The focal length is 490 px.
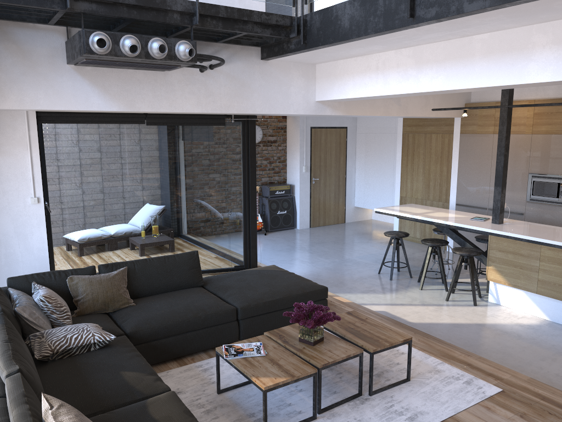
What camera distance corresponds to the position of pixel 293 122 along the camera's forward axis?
33.0 feet

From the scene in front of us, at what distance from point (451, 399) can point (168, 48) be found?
3.65 meters

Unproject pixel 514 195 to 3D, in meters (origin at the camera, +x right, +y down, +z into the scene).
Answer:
(3.49, -0.35, 7.28)

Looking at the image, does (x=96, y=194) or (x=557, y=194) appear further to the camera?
(x=557, y=194)

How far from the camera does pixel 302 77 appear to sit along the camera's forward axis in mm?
6014

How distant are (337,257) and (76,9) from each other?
211 inches

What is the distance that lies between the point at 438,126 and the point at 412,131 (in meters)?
0.57

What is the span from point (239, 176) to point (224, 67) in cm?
149

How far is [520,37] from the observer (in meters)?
3.92

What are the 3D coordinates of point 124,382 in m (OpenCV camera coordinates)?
(-0.94, 0.98, 2.91)

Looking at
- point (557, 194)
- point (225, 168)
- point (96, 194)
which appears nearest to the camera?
point (96, 194)

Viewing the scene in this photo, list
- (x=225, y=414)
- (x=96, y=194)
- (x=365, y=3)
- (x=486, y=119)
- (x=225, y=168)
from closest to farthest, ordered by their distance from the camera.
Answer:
1. (x=225, y=414)
2. (x=365, y=3)
3. (x=96, y=194)
4. (x=225, y=168)
5. (x=486, y=119)

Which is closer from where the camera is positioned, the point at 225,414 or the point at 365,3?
the point at 225,414

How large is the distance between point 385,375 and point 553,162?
4.68 metres

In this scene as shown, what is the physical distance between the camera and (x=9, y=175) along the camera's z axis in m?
4.75

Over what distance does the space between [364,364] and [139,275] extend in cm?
213

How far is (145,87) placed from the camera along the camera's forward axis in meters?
4.96

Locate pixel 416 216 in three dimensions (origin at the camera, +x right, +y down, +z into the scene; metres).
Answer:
(1.84, -0.03, 6.62)

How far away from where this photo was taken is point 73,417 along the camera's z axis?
1999mm

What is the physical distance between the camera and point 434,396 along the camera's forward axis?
3.43m

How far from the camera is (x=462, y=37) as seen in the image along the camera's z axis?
4.32m

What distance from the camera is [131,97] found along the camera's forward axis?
16.1 feet
